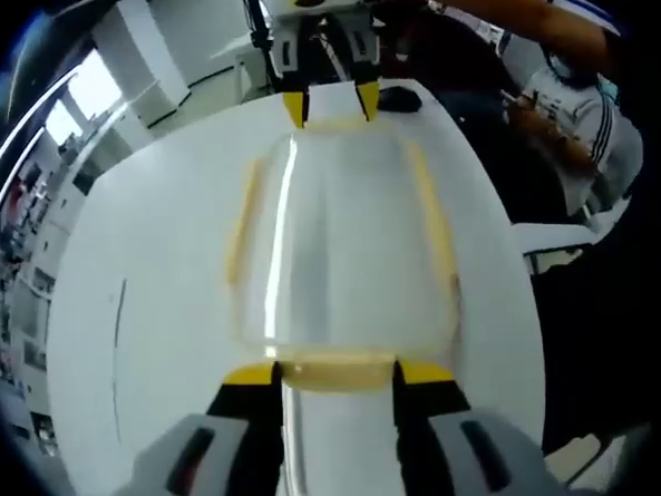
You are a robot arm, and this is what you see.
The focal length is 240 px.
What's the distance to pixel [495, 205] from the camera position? Roughly 9.4 inches from the viewpoint.
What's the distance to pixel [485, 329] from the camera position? Roughly 7.1 inches from the viewpoint.
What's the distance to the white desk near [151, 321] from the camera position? Roughly 9.4 inches from the viewpoint.
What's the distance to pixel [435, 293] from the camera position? Roughly 7.9 inches from the viewpoint.
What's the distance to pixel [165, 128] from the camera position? Roughly 93.8 inches from the viewpoint.
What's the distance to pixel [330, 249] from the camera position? Roughly 8.3 inches from the viewpoint.
